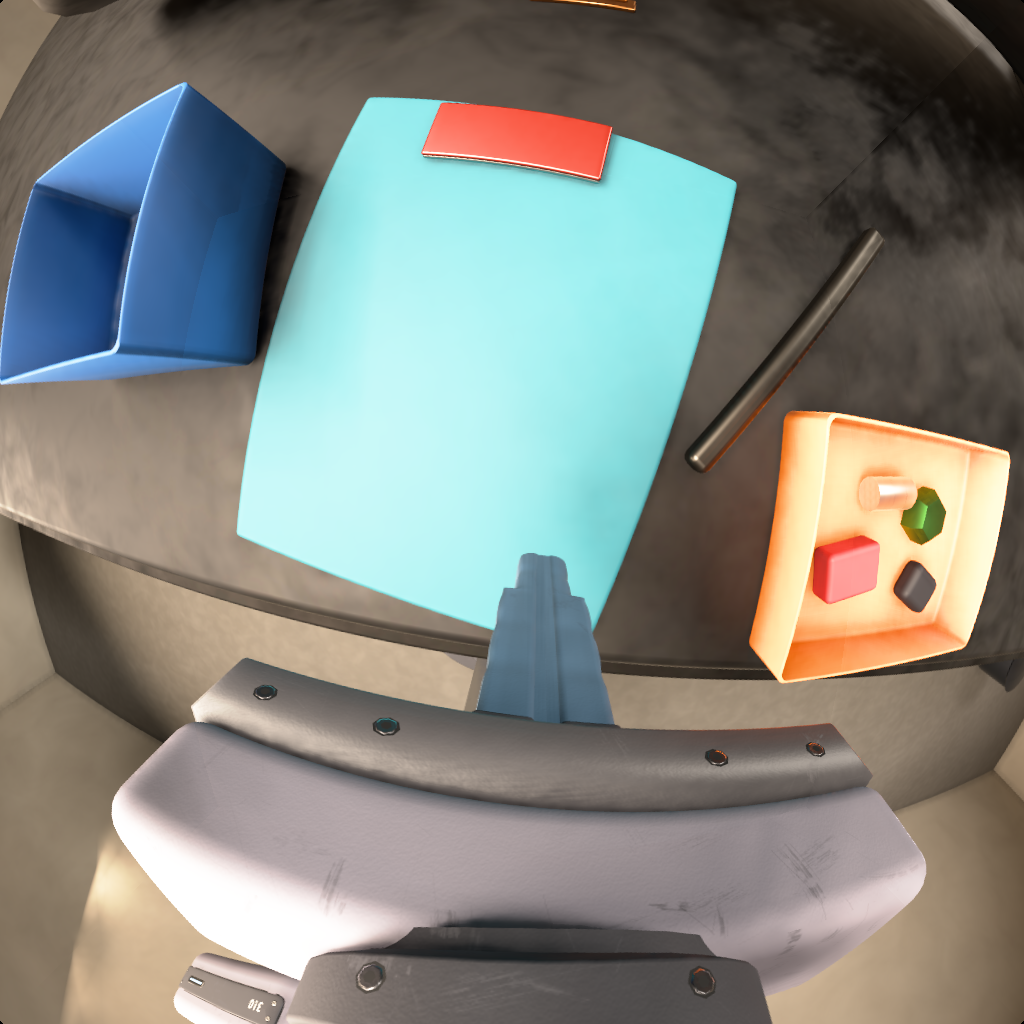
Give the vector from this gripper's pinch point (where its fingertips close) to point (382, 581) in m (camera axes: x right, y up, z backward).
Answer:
(-0.103, -0.017, -0.085)

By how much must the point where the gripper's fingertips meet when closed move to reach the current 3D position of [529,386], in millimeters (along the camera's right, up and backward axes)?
(-3, 107, -50)

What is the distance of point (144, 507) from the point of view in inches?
11.89

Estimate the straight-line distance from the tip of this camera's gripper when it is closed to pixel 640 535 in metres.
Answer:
0.105

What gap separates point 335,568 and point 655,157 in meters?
0.364

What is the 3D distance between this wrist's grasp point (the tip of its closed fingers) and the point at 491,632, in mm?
115

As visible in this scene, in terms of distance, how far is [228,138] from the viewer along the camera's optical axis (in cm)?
15.9

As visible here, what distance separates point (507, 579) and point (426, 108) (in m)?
0.345

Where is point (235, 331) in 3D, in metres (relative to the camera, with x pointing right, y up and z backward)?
(-0.187, 0.122, -0.235)

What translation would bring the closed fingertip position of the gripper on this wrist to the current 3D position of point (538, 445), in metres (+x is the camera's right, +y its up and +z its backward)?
(0.003, 0.072, -0.058)

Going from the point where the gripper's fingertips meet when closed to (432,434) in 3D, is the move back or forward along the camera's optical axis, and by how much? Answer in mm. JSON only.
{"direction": "forward", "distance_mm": 60}

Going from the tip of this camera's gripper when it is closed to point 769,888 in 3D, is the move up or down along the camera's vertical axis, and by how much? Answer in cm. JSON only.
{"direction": "down", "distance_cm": 1.8}

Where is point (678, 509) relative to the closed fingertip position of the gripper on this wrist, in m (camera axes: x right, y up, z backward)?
(0.097, 0.033, -0.069)

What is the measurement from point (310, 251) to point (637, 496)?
27.8 cm

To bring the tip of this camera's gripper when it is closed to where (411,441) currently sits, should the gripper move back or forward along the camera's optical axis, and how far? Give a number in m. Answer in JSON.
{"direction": "forward", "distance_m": 0.062}

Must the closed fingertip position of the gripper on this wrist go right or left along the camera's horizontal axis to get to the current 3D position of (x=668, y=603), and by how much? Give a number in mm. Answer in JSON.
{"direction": "right", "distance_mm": 98}

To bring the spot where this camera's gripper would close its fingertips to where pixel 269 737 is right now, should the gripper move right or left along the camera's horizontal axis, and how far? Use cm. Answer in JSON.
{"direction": "left", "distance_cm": 5.2}

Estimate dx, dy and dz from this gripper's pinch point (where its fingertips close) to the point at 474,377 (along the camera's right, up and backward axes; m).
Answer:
(-0.036, 0.114, -0.051)

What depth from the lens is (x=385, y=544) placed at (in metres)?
0.284

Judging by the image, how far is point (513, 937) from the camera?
29mm
